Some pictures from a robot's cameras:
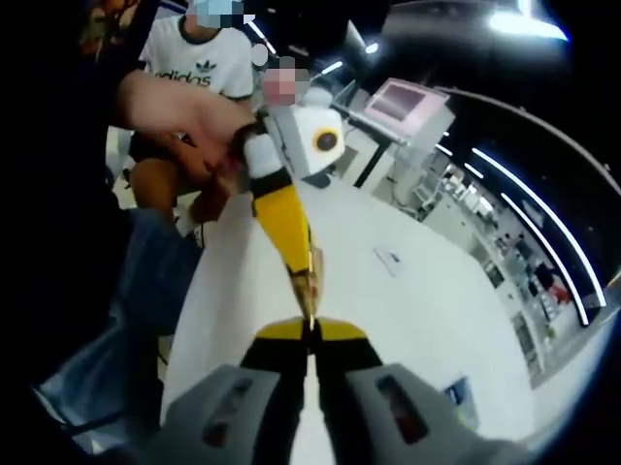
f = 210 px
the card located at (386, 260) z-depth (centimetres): 33
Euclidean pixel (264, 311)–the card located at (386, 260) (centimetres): 23
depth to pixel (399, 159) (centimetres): 384
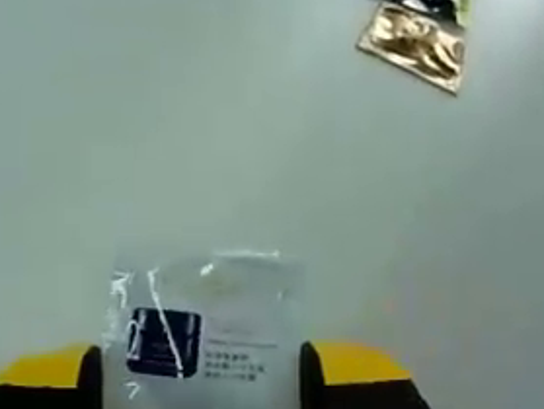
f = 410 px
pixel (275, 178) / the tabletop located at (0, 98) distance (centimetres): 14
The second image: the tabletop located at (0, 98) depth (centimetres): 16
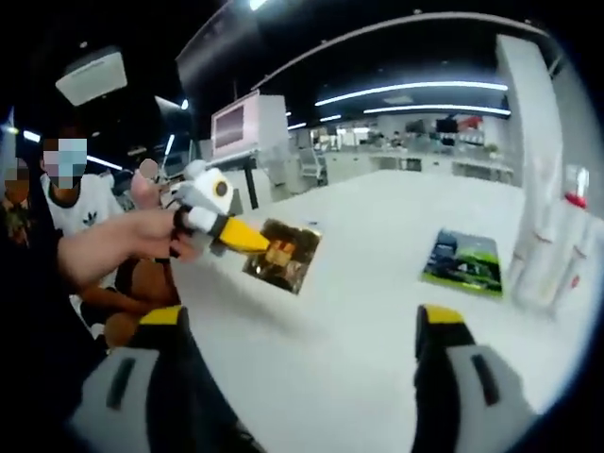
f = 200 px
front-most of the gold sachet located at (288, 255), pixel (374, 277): gold sachet located at (288, 255)
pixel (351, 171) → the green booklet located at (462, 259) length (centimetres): 269
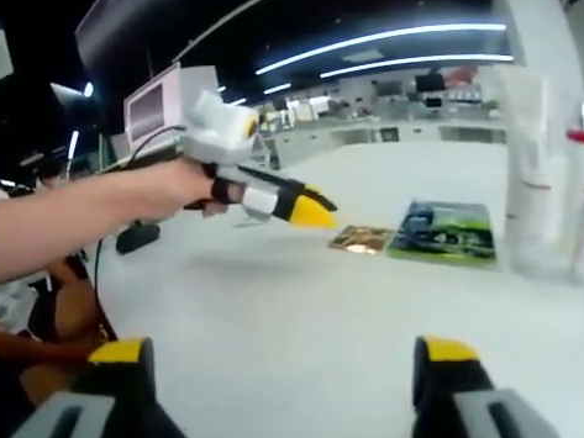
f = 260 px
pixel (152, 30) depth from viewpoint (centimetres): 243
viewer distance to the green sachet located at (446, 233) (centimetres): 25
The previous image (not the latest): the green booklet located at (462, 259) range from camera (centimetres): 20
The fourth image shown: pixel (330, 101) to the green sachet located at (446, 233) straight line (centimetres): 487
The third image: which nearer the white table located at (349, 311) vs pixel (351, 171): white table located at (349, 311)
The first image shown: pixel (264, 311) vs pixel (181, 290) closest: pixel (264, 311)
